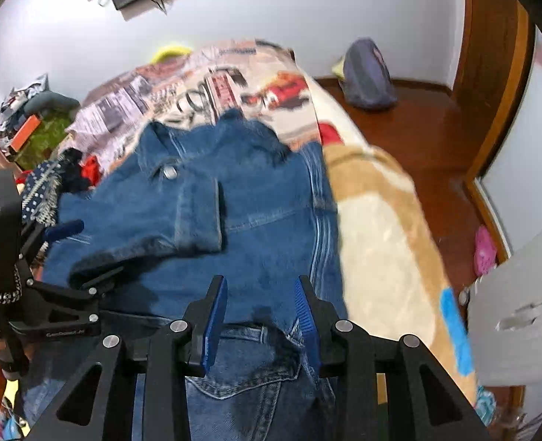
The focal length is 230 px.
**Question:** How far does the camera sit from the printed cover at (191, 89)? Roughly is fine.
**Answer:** Approximately 48 cm.

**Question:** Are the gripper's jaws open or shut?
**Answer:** Open

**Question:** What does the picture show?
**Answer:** A robot's black gripper is held over denim clothing spread on a bed, with another black robot arm at the left.

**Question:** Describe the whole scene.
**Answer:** Blue denim clothes lie on a bed with a patterned cover, and two black robot grippers are in view. More items are piled along the left side. Beyond the bed are a reddish-brown floor, a dark greyish bag and a pale wall.

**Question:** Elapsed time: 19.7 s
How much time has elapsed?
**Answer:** 19.7 s

